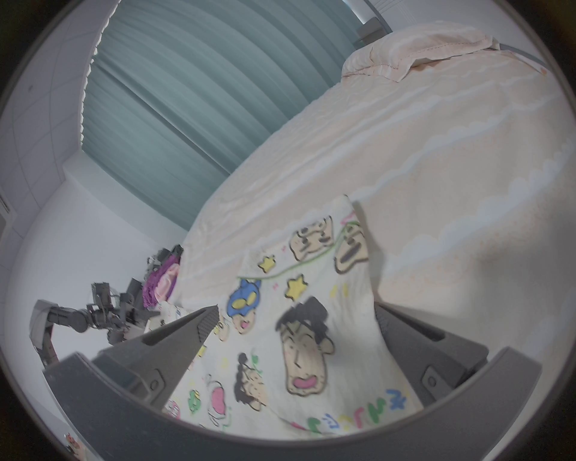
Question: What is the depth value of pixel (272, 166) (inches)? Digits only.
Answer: 15.7

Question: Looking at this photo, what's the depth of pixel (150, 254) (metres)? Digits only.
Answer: 2.029

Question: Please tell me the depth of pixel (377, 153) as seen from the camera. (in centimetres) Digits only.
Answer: 14.0

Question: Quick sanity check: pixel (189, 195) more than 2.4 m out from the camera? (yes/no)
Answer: no

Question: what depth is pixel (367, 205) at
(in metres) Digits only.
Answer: 0.120

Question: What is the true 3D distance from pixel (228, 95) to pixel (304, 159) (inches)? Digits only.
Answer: 51.2

